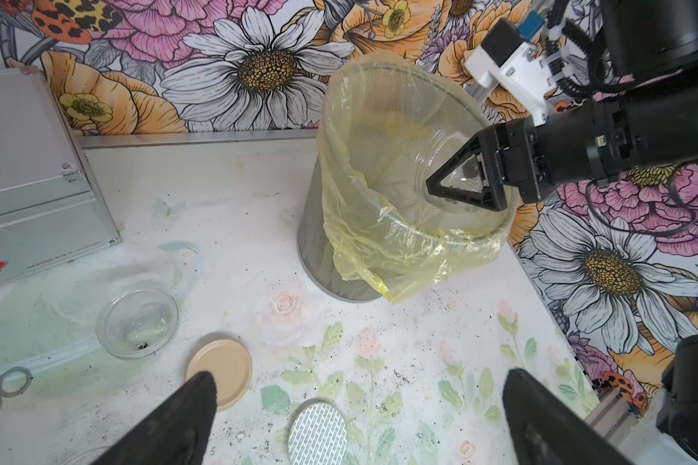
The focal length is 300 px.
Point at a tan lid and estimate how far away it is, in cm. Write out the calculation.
Position in the image: (224, 359)
Edge pixels: (199, 349), (245, 392)
Span in the image = √((245 - 199)² + (392 - 349)²) = 63 px
Real span ≈ 8.1 cm
Distance = focal length × real span / span in the image = 300 × 8.1 / 63 = 38.6 cm
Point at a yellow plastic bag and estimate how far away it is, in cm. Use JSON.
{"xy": [398, 119], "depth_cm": 47.1}
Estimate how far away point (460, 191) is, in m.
0.306
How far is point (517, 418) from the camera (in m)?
0.089
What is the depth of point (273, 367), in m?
0.429
